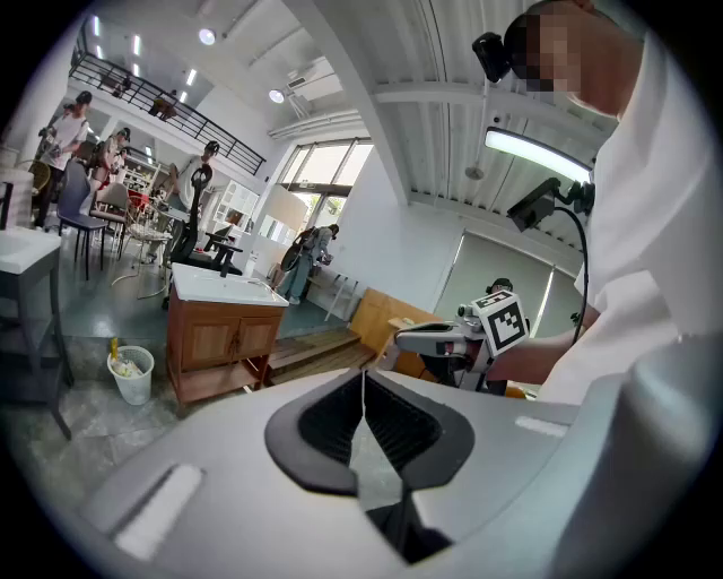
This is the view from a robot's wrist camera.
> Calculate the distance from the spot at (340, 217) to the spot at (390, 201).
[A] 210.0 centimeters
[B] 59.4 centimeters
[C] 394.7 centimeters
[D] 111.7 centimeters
D
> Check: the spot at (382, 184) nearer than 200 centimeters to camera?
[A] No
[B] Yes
A
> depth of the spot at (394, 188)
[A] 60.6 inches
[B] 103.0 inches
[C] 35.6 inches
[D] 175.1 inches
B
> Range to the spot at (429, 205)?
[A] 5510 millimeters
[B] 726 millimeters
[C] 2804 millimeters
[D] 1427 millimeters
C
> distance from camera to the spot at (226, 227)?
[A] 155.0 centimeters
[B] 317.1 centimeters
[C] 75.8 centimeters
A
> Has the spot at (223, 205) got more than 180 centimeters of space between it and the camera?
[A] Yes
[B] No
A
